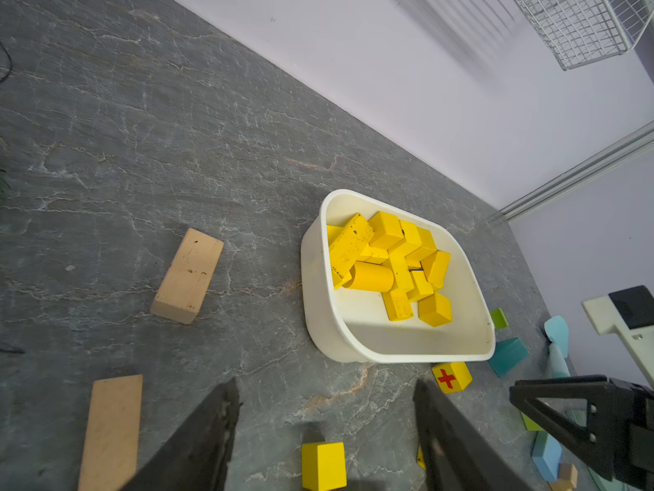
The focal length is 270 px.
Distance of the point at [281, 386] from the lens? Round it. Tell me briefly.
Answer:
Approximately 23 cm.
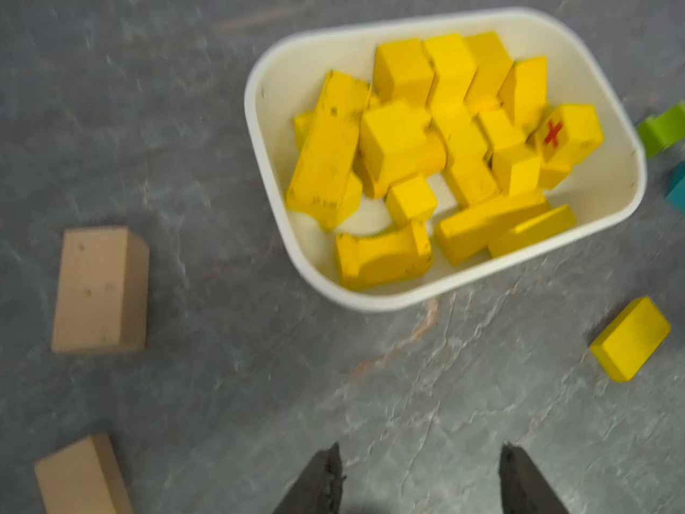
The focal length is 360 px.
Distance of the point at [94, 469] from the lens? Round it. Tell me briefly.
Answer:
Approximately 20 cm.
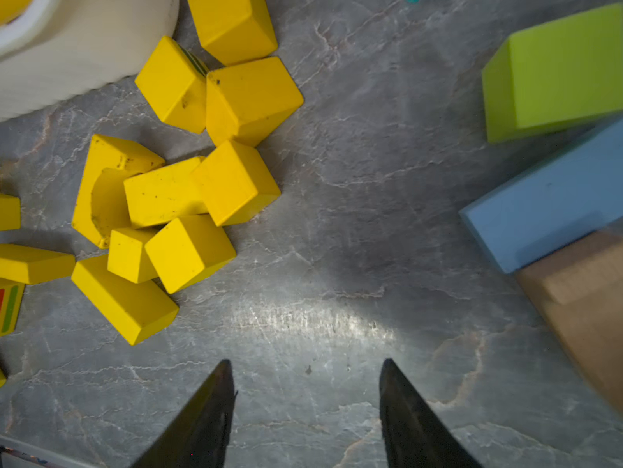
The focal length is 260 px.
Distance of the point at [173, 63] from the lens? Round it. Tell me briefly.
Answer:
Approximately 13 cm.
